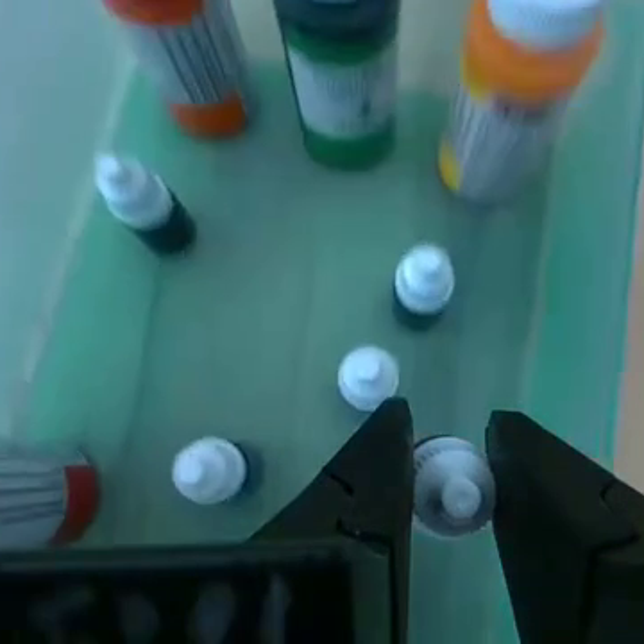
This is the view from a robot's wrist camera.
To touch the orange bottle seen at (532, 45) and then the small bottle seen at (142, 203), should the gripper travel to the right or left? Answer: left
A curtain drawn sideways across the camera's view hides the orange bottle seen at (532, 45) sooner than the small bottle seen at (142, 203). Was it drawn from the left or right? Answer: right
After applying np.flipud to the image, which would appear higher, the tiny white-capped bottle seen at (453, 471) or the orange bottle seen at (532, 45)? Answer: the tiny white-capped bottle
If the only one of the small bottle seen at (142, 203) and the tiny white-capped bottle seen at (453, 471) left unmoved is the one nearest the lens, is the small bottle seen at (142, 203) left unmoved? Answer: no
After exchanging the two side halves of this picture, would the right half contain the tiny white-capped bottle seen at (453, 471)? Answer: no
